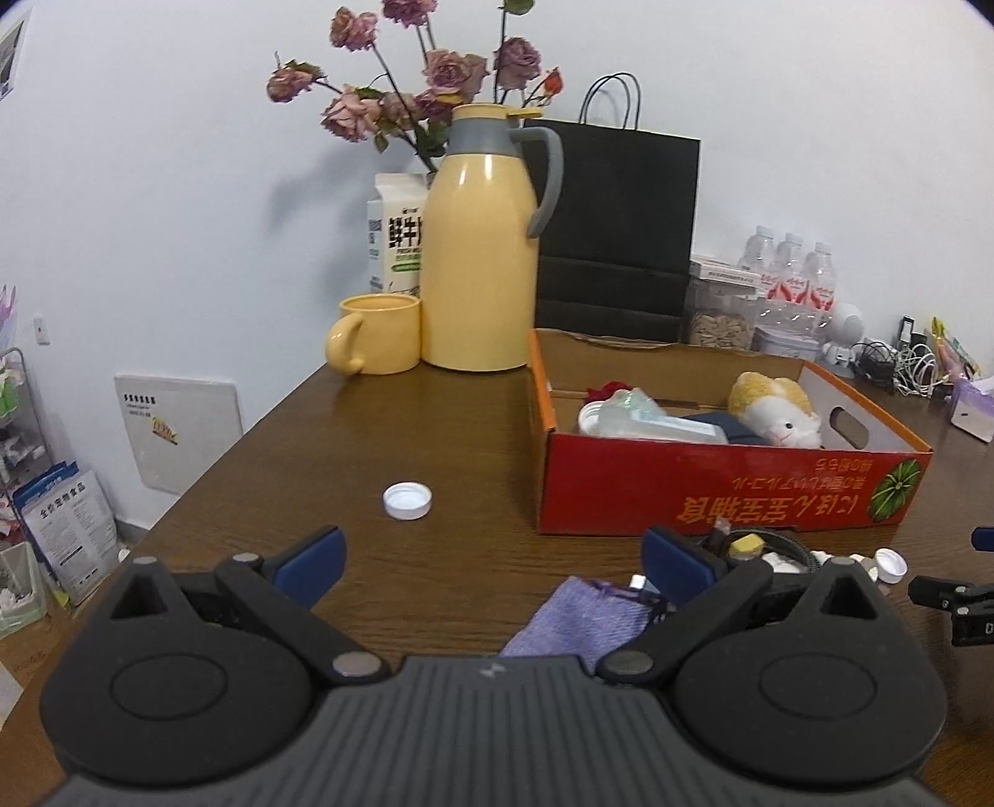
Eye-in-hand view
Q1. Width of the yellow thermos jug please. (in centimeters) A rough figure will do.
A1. Approximately 13 cm

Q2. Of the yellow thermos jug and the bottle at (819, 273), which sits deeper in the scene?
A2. The bottle

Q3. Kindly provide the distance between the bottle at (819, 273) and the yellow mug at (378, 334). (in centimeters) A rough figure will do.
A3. Approximately 73 cm

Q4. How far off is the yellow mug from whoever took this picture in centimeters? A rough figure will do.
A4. Approximately 49 cm

